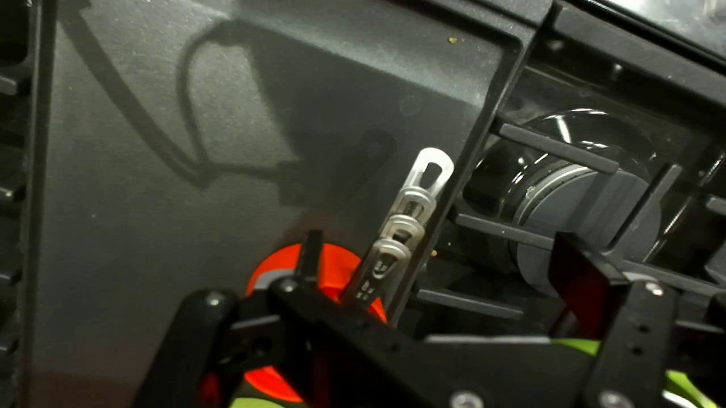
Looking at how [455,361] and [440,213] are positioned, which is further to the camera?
[440,213]

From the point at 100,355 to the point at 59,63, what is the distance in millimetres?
189

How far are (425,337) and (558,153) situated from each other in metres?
0.226

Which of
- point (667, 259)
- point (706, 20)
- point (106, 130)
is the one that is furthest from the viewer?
point (667, 259)

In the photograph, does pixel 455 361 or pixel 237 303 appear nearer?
pixel 455 361

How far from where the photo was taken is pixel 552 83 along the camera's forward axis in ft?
0.966

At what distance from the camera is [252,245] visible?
256 millimetres

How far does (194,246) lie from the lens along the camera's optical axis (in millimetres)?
253

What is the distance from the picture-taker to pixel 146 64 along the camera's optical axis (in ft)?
0.678

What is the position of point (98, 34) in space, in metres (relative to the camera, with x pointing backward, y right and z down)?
(-0.199, -0.127, -0.081)

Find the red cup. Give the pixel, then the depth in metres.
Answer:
[336,265], 0.241 metres

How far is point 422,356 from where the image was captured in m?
0.082

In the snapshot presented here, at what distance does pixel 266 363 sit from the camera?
0.115 m

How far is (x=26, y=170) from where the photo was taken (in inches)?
8.69

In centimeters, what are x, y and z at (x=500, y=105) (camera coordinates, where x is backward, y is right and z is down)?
(-23.6, 7.8, -5.6)

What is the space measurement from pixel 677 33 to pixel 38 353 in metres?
0.443

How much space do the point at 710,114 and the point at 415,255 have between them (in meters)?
0.260

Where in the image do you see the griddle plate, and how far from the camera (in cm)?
(142, 255), 25.1 cm

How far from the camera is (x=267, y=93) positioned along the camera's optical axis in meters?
0.219
